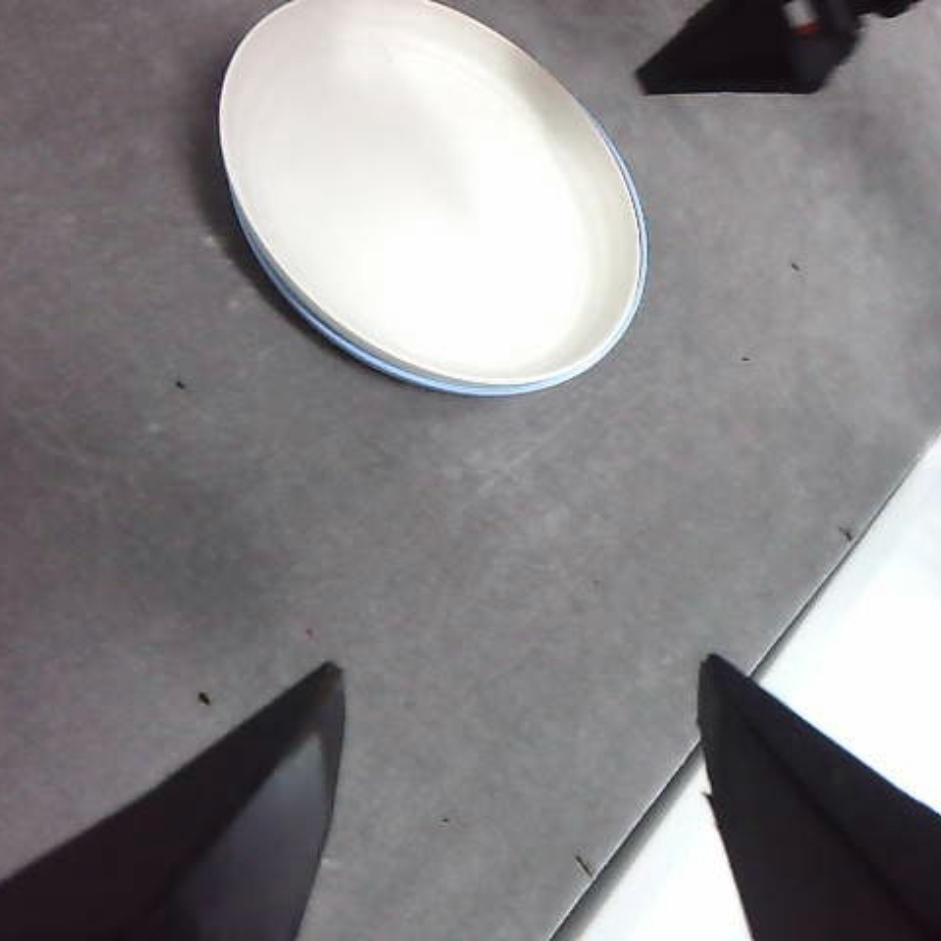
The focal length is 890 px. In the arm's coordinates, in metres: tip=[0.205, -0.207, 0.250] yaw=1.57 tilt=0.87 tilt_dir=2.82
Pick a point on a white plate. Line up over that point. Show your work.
White plate: at (438, 200)
Spot straight below the gripper: (309, 822)
Gap right in the image ~ 0.033 m
Gap up in the image ~ 0.281 m
Image right, in the arm's axes = (cos(yaw), sin(yaw)) = (cos(1.57), sin(1.57)) = (0.001, 1.000)
Image up, in the arm's axes = (-sin(yaw), cos(yaw)) = (-1.000, 0.001)
Move = gap right * image right + gap up * image up = 0.033 * (0.001, 1.000) + 0.281 * (-1.000, 0.001) = (-0.281, 0.033) m
Target = tip + move = (0.205, -0.207) + (-0.281, 0.033) = (-0.076, -0.174) m
Distance to move = sqrt((-0.281)**2 + 0.033**2) = 0.283 m
Lined up before the move (within 0.02 m)? 0.283 >= 0.02, so no
